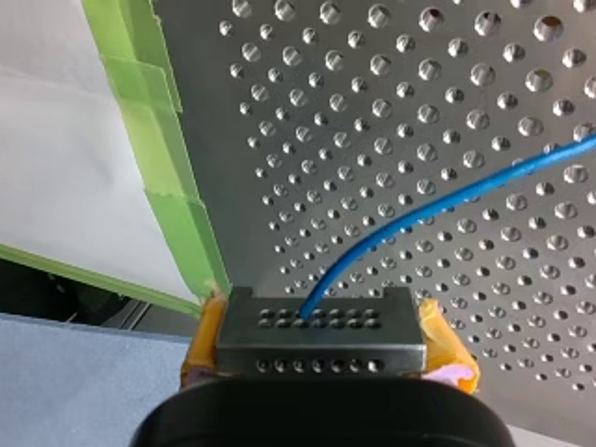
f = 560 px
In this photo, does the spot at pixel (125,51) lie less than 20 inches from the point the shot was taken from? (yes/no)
Yes

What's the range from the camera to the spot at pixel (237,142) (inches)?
About 11.7 inches

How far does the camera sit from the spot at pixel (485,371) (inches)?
About 13.6 inches

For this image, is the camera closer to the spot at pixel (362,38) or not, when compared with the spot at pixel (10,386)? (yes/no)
Yes

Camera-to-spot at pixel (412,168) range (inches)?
About 10.4 inches

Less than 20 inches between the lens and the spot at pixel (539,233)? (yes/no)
Yes

